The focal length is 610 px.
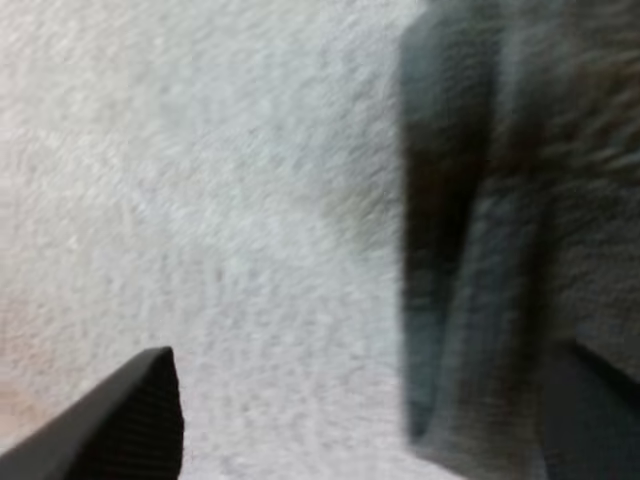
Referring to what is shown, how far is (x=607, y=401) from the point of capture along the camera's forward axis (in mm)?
102

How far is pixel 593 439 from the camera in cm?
10.7

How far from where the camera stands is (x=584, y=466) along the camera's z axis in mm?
110

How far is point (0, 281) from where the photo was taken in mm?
262

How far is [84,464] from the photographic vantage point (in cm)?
6.0

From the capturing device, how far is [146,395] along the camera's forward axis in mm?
74

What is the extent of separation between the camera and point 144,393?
0.242 ft

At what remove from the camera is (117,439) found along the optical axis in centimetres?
6.7
